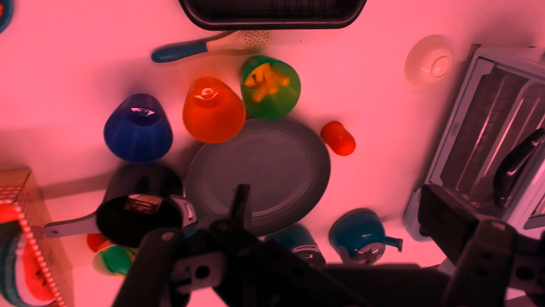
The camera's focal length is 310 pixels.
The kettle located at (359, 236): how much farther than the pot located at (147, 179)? 0.198 m
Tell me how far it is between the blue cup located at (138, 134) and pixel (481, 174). 0.565 m
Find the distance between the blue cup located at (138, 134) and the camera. 0.436 m
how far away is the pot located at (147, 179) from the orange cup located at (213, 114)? 0.130 m
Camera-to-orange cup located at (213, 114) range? 0.459 m
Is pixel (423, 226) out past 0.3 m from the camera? no
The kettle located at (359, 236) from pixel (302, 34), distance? 0.409 m
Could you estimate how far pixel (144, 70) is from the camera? 0.414 m
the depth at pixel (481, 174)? 0.544 m
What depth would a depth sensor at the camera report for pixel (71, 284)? 0.537 m
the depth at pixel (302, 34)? 0.448 m
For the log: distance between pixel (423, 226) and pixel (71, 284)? 0.599 m
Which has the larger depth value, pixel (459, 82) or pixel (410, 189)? pixel (410, 189)
